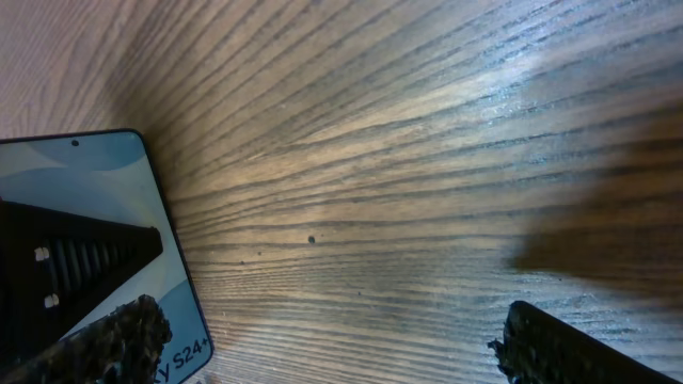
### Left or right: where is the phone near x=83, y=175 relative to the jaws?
left

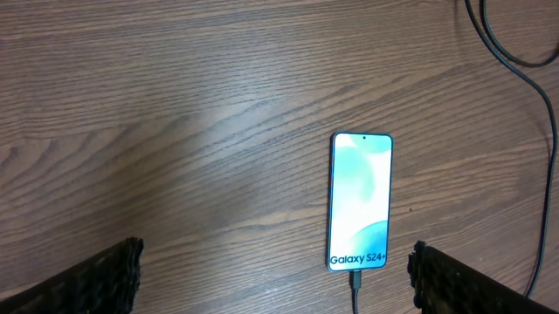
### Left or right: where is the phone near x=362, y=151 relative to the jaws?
right

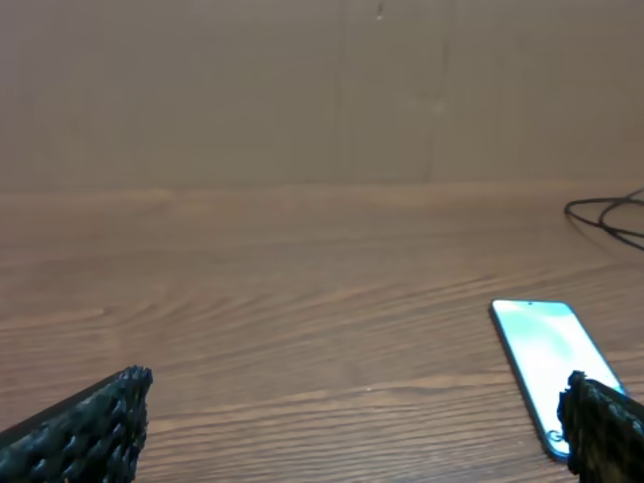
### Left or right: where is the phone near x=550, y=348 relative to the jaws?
right

